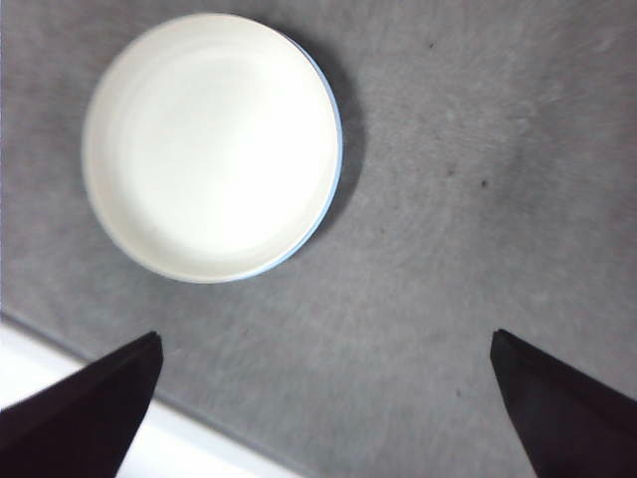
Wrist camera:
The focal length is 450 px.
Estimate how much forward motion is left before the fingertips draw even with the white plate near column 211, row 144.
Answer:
Approximately 26.1 centimetres.
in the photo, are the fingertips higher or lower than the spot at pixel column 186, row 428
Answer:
In the photo, the fingertips appear higher than the spot at pixel column 186, row 428.
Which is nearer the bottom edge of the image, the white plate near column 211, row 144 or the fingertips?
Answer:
The fingertips are nearer the bottom of the image than the white plate near column 211, row 144.
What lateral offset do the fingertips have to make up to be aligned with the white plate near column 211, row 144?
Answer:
Roughly 9.3 centimetres left for the white plate near column 211, row 144.
